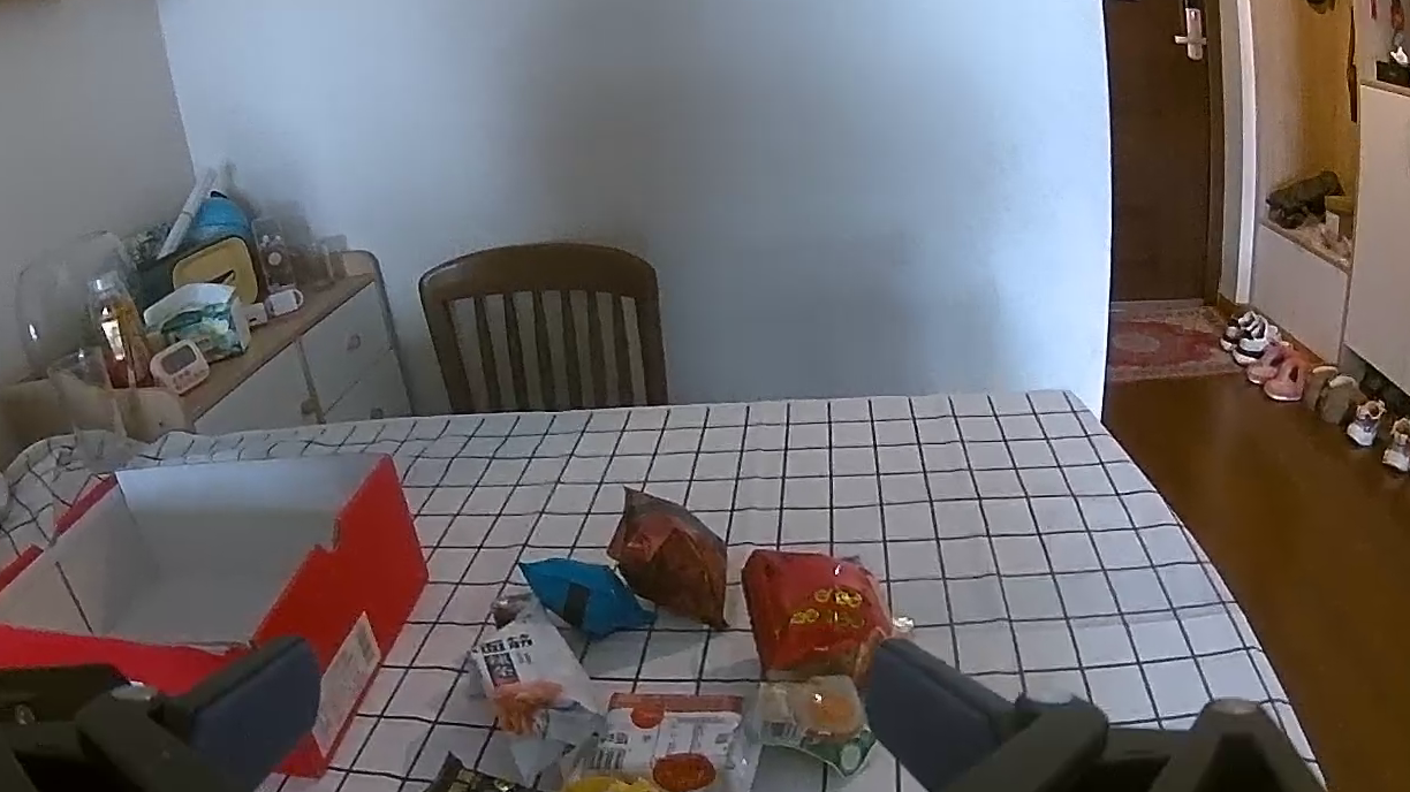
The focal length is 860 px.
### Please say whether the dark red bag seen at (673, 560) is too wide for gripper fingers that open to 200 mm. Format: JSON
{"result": false}

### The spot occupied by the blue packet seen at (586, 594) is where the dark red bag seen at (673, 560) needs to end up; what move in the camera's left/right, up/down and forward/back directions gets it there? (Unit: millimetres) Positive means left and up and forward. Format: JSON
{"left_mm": 51, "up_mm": -18, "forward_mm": -16}

